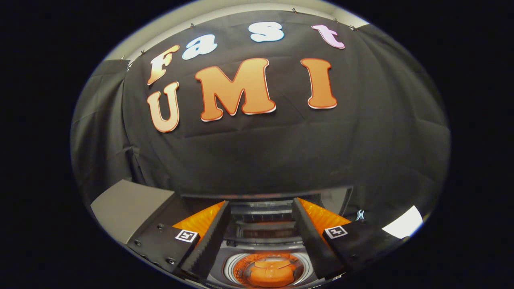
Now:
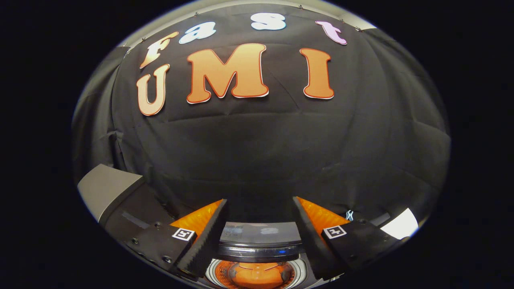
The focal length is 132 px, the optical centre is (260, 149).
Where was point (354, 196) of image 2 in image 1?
[364, 196]
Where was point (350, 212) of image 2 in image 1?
[361, 211]
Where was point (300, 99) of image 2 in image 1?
[305, 111]
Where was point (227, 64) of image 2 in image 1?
[234, 81]
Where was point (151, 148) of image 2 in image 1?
[169, 161]
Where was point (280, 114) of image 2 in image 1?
[287, 126]
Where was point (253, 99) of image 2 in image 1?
[262, 114]
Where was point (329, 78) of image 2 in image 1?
[330, 87]
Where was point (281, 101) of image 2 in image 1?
[288, 113]
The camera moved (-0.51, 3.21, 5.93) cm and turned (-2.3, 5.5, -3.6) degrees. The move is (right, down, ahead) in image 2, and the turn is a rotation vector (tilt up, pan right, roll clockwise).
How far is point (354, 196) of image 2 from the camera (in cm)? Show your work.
Same point in image 1: (364, 196)
Lens distortion: too large to triangulate
Depth by eye ≈ 76.0 cm
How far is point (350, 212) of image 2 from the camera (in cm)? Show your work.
Same point in image 1: (361, 211)
Lens distortion: too large to triangulate
Depth by eye ≈ 82.4 cm
